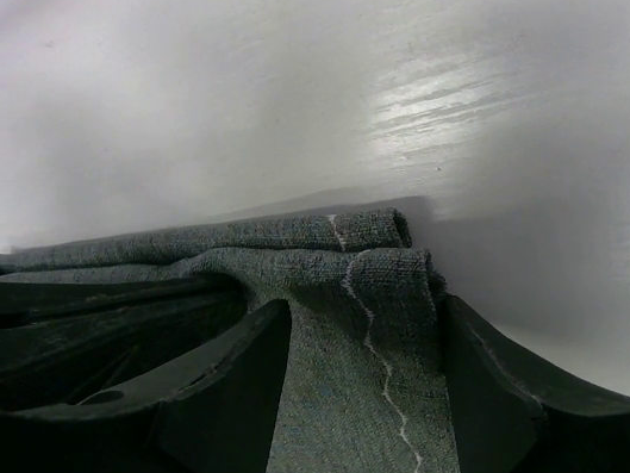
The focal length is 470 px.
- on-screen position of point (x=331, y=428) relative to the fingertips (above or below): below
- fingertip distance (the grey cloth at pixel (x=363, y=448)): 6.2 centimeters
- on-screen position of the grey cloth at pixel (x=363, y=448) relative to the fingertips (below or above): below
